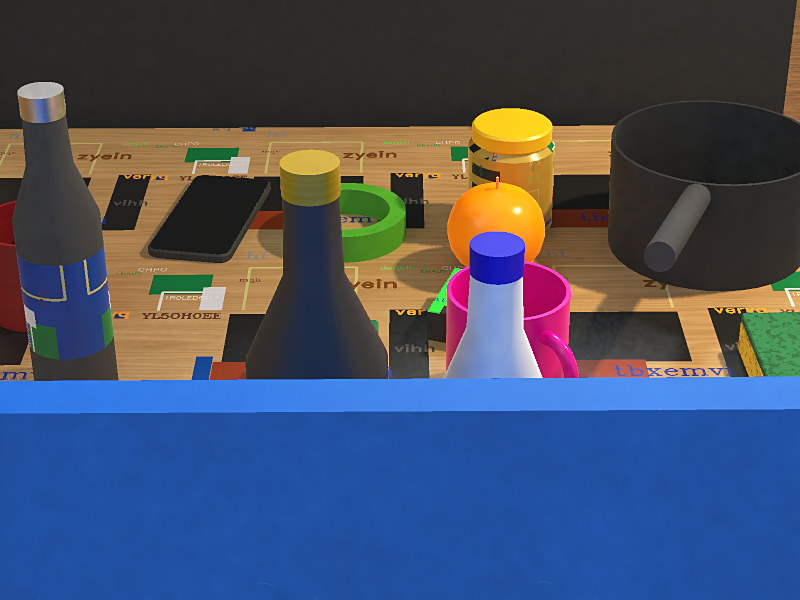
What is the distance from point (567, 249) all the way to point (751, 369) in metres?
0.238

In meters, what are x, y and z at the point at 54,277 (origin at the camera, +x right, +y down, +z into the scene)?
(-0.236, -0.015, 1.103)

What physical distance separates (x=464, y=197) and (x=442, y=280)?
0.232ft

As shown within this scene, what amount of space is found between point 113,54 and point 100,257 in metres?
0.503

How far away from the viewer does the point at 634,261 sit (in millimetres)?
1322

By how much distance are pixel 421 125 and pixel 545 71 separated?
134 mm

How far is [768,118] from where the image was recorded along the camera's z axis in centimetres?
137.5

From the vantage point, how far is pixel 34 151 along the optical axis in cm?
107.4

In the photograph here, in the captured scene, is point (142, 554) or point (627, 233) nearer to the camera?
point (142, 554)

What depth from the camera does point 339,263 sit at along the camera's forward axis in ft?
2.696

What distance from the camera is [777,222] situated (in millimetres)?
1275

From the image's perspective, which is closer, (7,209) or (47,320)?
(47,320)

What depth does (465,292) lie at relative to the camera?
3.789 feet

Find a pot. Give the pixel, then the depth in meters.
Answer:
(732, 216), 1.261 meters

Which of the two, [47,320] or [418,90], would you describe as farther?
[418,90]

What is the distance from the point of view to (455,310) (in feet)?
3.628

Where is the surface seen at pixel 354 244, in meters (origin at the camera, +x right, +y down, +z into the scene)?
(-0.038, -0.046, 1.334)

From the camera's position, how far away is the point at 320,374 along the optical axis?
2.705ft
